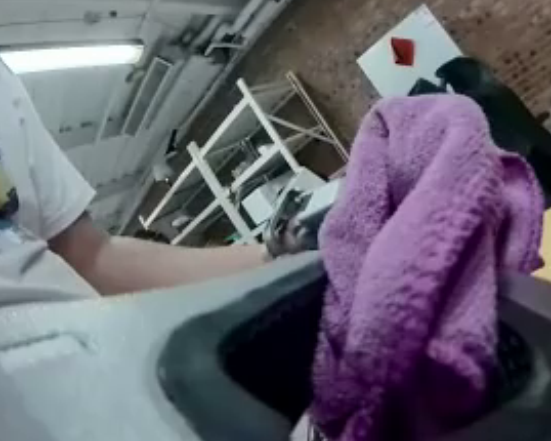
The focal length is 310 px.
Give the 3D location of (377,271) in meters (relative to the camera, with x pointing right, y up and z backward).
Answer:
(0.023, -0.013, -0.073)

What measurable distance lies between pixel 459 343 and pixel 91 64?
93.88 inches

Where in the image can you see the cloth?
(420, 224)

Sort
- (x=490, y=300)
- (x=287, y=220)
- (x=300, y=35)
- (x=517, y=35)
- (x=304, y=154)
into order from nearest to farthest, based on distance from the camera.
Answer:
(x=490, y=300), (x=287, y=220), (x=517, y=35), (x=300, y=35), (x=304, y=154)

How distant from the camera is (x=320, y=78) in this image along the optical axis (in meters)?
2.373

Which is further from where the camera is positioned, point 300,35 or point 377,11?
point 300,35

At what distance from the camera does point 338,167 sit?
2606mm

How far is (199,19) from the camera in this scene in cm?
244.6

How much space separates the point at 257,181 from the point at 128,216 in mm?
3278

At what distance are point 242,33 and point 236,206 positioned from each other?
59.03 inches

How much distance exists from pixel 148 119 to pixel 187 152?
854mm

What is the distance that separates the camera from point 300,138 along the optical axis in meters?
2.390

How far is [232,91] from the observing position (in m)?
3.075

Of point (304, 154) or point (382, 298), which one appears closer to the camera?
point (382, 298)

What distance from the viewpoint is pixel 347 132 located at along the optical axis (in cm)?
244.2

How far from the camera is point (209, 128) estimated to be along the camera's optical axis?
3545 millimetres

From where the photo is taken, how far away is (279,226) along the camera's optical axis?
0.315 metres

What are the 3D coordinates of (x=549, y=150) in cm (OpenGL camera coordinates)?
(85.5, 16.4, -72.6)
